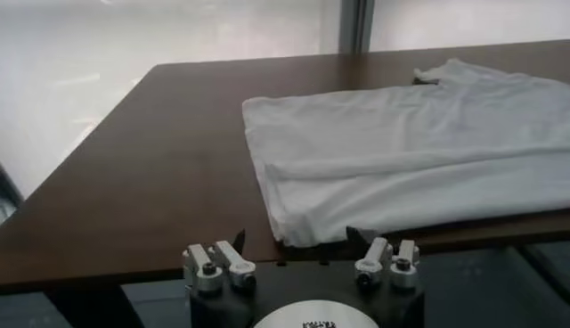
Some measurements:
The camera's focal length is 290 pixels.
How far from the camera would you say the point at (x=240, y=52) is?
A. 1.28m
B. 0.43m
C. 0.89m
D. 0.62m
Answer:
C
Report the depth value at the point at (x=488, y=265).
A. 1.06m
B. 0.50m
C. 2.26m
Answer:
A
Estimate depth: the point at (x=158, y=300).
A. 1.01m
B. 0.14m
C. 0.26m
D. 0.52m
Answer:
A
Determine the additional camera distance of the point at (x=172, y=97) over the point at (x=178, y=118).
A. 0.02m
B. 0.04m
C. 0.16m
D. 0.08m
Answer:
D
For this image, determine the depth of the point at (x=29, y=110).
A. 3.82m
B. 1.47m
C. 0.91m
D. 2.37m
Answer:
C
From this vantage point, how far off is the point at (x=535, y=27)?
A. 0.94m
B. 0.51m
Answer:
A
